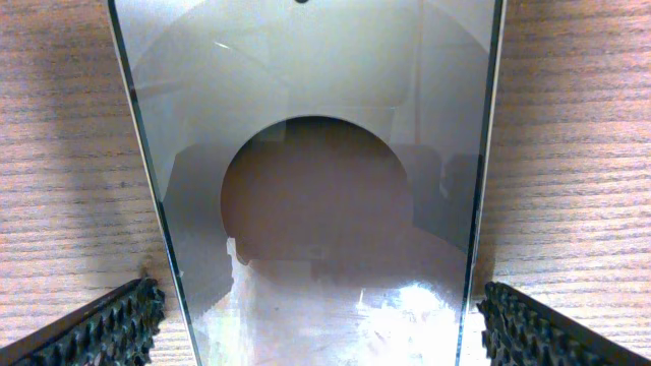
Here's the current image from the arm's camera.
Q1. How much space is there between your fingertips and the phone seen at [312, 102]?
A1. The gap is 2.2 inches.

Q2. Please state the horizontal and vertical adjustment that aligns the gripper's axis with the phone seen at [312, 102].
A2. Shift 0.1 inches to the left and 2.2 inches up.

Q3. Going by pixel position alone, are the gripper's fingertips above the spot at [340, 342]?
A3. Yes.

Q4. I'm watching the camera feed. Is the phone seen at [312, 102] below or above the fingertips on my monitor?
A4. In the picture, the phone seen at [312, 102] is above the fingertips.

